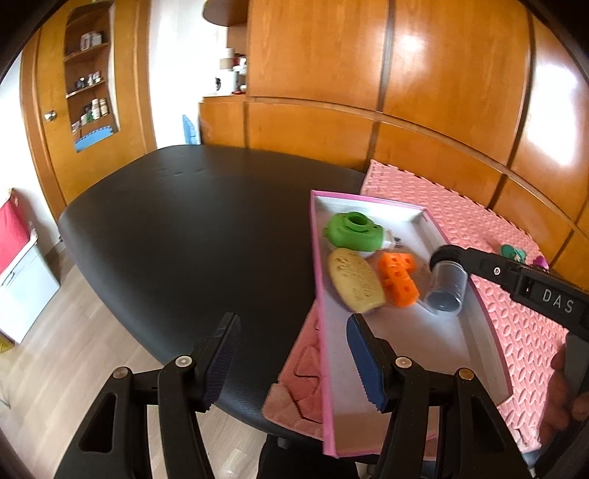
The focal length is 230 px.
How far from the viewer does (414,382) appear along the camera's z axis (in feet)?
0.200

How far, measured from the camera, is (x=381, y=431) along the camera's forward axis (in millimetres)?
124

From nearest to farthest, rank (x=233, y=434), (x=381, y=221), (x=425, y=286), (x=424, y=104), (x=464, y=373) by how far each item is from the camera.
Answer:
(x=464, y=373)
(x=425, y=286)
(x=381, y=221)
(x=424, y=104)
(x=233, y=434)

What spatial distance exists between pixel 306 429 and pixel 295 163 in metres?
0.563

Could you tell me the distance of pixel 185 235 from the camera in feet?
1.069

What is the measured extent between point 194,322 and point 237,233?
15.2cm

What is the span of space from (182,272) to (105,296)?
0.145 meters

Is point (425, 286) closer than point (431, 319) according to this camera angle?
No

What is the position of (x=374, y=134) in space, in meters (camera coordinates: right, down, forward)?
(0.211, -0.314, 0.493)

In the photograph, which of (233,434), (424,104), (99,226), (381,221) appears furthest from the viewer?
(233,434)

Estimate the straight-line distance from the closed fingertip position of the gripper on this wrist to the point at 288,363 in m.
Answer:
0.066

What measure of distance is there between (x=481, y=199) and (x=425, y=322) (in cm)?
51.2

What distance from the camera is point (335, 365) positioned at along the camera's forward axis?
16.6 cm

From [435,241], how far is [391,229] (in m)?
0.071

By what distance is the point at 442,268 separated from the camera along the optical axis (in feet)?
0.659

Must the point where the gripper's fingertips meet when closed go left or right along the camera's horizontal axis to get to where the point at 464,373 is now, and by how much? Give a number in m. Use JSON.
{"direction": "right", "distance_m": 0.067}

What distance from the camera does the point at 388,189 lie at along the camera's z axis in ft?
1.346

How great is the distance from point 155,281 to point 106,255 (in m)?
0.148

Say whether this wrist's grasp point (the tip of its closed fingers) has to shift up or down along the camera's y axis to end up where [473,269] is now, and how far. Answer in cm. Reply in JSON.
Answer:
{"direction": "up", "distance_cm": 2.3}

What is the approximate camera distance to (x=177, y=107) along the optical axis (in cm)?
116.5

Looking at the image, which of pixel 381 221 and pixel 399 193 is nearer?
pixel 381 221

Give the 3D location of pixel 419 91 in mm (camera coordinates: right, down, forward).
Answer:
(299, -393, 365)

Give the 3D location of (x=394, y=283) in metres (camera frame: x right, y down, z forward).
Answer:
(0.101, 0.026, 0.209)

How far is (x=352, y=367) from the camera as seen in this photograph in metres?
0.165

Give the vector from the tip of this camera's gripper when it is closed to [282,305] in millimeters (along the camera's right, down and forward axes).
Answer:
(-11, 17, 110)

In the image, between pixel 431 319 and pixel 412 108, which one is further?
pixel 412 108

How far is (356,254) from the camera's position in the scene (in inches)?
8.89
